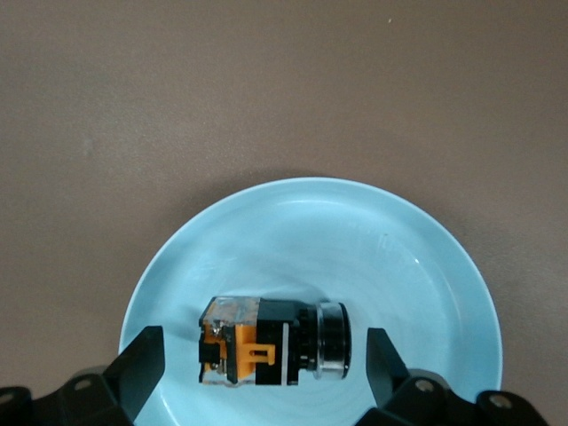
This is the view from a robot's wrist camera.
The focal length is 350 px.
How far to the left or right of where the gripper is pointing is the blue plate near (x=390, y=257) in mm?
right 63 mm
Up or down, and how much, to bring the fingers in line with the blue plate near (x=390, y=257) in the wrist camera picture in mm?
up 40 mm
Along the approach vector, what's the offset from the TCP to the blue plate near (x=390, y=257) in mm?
roughly 16 mm
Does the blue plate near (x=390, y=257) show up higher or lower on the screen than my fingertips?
higher
